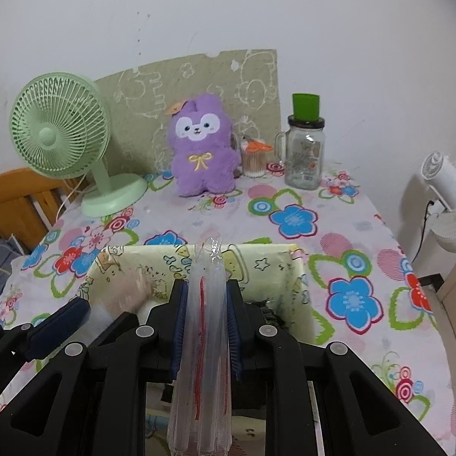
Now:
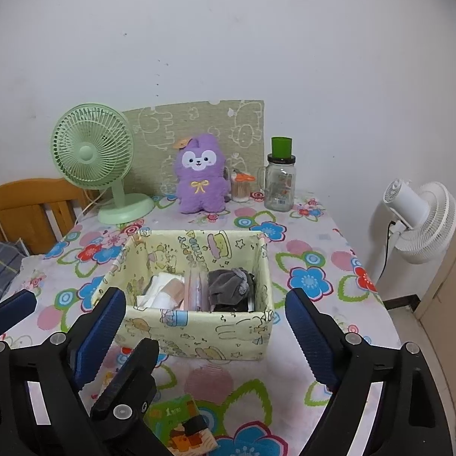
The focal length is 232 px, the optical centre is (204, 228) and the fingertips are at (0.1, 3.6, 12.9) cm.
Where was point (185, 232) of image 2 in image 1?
[174, 248]
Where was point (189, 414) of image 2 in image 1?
out of view
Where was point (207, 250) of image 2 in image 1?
[211, 273]
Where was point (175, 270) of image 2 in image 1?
[167, 296]
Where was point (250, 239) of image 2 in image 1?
[278, 257]
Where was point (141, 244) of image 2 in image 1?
[112, 267]
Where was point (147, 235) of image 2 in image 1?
[119, 254]
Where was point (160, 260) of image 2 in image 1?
[143, 286]
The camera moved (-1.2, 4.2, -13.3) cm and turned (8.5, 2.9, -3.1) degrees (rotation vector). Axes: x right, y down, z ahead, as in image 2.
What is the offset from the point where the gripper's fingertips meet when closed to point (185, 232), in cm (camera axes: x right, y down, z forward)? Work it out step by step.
In image 1: (174, 248)
Lens distortion: small
Without the rotation = (174, 248) rotated by (-8.5, -2.9, 3.1) degrees = (159, 282)
Parallax in y = 282 - 232 = 50 px
Pixels from centre = 282 - 228 = 54 px
Depth = (focal length · move down - pixels from centre · move ahead) / parallax = (232 · 4.2 - 54 · (-13.3)) / 50 = (974.4 - (-718.2)) / 50 = 1692.6 / 50 = 33.9 cm
Right of the camera = (x - centre x) · depth / focal length = (185 - 204) · 33.9 / 232 = -2.8 cm
Down from the camera = (y - centre y) · depth / focal length = (232 - 228) · 33.9 / 232 = 0.6 cm
From the fingertips = (right, down, depth) - fingertips = (-2.8, 0.6, 33.9) - (0.1, 3.6, 12.9) = (-2.9, -3.0, 21.0) cm
Between the fingers? no
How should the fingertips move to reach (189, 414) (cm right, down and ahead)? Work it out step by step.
In image 1: out of view, so can't triangulate
Depth by eye ≈ 17.6 cm
Right of the camera ≈ -1.5 cm
Down from the camera ≈ 18.6 cm
From the fingertips = (right, down, depth) - fingertips = (-1.5, 18.6, 17.6) - (0.1, 3.6, 12.9) = (-1.6, 15.0, 4.7) cm
Between the fingers? no
